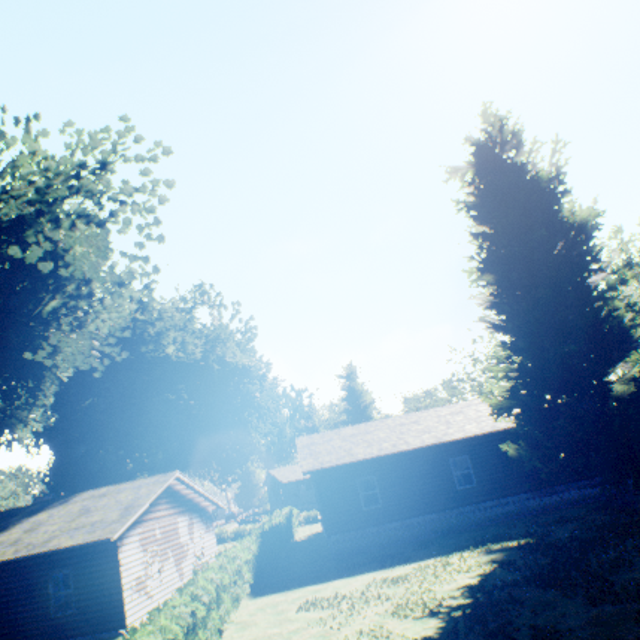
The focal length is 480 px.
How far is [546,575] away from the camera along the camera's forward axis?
1389 cm

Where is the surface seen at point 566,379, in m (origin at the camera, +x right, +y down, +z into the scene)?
(11.19, 2.86, 22.50)

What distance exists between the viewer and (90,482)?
121 feet

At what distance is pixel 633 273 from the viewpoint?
49.3 m

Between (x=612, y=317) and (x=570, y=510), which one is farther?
(x=570, y=510)

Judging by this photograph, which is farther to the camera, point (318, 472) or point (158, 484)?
point (318, 472)

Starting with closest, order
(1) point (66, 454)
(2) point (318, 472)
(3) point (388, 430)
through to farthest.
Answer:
1. (2) point (318, 472)
2. (3) point (388, 430)
3. (1) point (66, 454)

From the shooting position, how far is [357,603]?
1471 cm

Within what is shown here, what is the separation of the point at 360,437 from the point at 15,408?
17.5 meters

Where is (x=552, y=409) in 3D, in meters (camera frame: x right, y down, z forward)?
(10.99, 4.39, 23.21)

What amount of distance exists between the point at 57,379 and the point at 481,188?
21.8 metres

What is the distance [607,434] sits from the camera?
19.9m

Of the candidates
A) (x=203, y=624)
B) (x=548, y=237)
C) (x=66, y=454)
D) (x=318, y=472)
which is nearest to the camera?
(x=203, y=624)

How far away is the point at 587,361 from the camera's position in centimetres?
2309

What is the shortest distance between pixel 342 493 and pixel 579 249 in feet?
54.2

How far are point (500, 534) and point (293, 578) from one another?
9.41m

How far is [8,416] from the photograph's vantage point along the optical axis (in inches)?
669

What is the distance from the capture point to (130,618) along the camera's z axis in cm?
1685

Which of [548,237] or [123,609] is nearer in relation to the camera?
[123,609]

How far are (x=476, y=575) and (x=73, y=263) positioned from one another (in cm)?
1615

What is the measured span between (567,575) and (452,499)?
36.7ft

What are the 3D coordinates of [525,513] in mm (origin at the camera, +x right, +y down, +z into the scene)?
(10402, 9987, 24302)

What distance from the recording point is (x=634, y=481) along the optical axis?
19.9 meters
